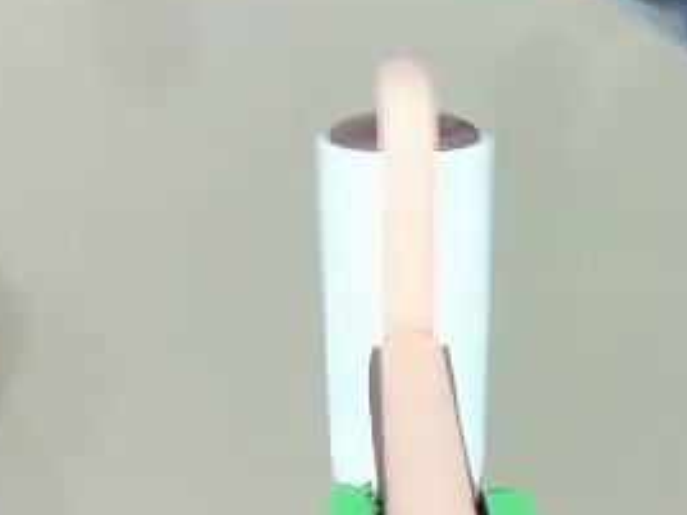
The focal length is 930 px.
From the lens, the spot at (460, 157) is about 8.1 inches away.
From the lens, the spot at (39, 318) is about 19.2 inches away.
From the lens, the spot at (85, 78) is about 19.7 inches away.
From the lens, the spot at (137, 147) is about 19.8 inches away.
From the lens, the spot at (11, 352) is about 19.1 inches away.
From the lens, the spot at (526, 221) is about 20.8 inches away.
